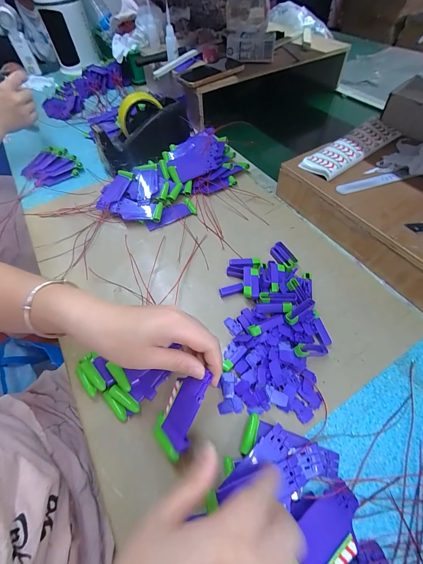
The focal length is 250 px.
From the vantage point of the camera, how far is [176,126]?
52.6cm

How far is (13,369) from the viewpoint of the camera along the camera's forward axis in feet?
2.554

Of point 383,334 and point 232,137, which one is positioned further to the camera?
point 232,137

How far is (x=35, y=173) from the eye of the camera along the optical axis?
52.4cm

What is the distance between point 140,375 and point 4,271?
0.621 ft

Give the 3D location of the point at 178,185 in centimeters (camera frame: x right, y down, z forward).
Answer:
(-5.9, -17.3, 45.0)

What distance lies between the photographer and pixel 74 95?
674 mm

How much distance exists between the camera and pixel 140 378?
0.271 metres

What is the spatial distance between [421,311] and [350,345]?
0.110 metres

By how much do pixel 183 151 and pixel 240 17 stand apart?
0.538 metres

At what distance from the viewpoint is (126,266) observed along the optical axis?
388 millimetres

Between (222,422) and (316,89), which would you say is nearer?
(222,422)

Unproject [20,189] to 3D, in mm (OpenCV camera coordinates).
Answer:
(-391, -188, 510)

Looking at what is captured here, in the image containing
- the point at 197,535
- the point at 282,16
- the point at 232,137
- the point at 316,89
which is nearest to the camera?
the point at 197,535

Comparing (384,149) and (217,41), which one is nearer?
(384,149)

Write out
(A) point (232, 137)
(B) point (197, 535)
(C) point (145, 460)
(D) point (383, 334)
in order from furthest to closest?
(A) point (232, 137), (D) point (383, 334), (C) point (145, 460), (B) point (197, 535)

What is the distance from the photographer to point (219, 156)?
49.5 cm

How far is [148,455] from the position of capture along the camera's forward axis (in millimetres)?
250

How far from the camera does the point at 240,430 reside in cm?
25.9

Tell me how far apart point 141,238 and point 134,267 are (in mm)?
61

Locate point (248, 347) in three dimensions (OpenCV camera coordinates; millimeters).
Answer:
(43, 76, 290)

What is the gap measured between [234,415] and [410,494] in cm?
16.5

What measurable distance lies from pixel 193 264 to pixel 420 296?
0.303 metres
